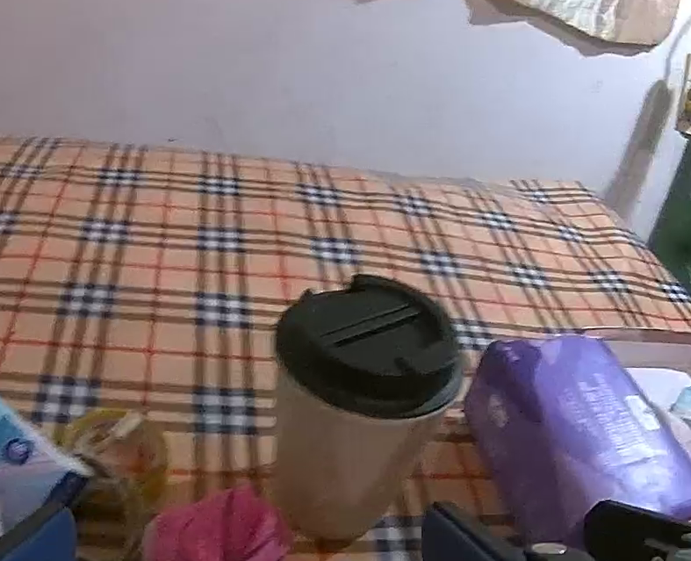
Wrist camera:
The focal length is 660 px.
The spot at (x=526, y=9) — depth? 107.0 cm
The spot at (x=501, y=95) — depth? 115.2 cm
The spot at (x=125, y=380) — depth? 38.8 cm
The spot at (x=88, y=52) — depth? 100.2 cm
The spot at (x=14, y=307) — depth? 41.6 cm
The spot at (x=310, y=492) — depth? 30.1 cm
